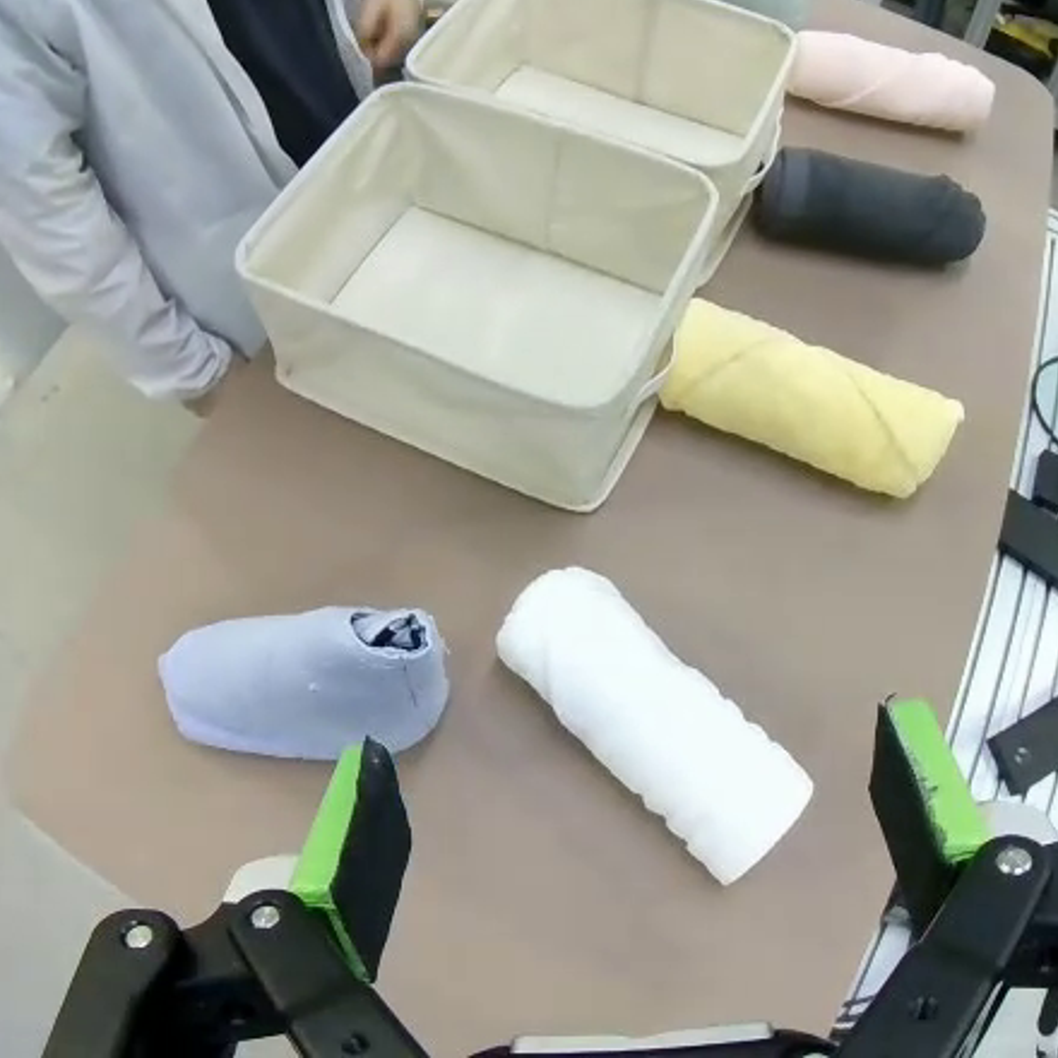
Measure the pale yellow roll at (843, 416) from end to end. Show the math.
True size ≈ 20.4 cm
Edges: (675, 349), (941, 456)
Size in the image = √((941 − 675)² + (456 − 349)²) = 287 px
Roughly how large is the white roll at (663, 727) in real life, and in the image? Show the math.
True size ≈ 20.9 cm
Edges: (525, 589), (777, 841)
Size in the image = √((777 − 525)² + (841 − 589)²) = 356 px
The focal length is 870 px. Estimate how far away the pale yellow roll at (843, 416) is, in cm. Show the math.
Depth = focal length × true size ÷ size in the image = 870 × 20.4 ÷ 287 = 61.8 cm
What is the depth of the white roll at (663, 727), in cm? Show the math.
Depth = focal length × true size ÷ size in the image = 870 × 20.9 ÷ 356 = 51.1 cm
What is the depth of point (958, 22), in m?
2.312
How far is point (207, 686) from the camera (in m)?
0.498
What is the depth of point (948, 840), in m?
0.094
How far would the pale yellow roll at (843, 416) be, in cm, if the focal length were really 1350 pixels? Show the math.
Depth = focal length × true size ÷ size in the image = 1350 × 20.4 ÷ 287 = 96.0 cm
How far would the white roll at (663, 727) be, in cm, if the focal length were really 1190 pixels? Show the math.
Depth = focal length × true size ÷ size in the image = 1190 × 20.9 ÷ 356 = 69.9 cm
